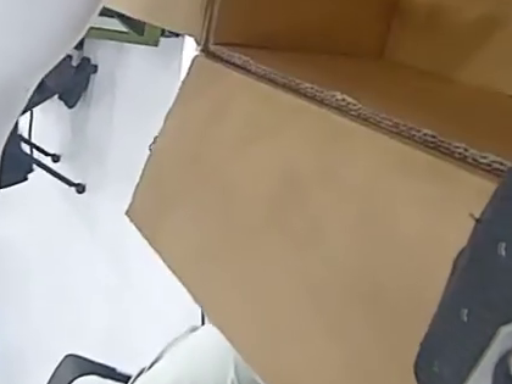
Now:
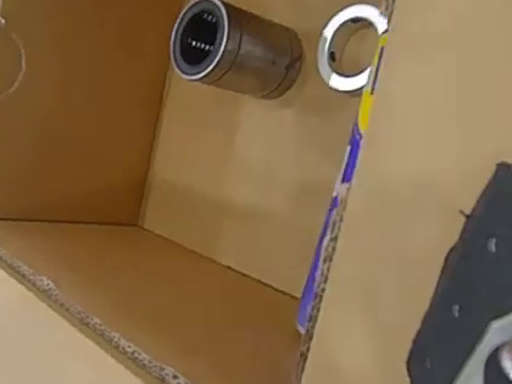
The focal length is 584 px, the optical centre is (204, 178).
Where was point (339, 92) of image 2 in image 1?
out of view
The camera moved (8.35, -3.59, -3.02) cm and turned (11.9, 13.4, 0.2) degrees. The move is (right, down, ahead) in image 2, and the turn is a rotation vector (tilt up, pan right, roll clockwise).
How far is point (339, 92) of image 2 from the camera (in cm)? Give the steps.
Match in image 1: out of view, so can't triangulate
Estimated depth ≈ 34.6 cm
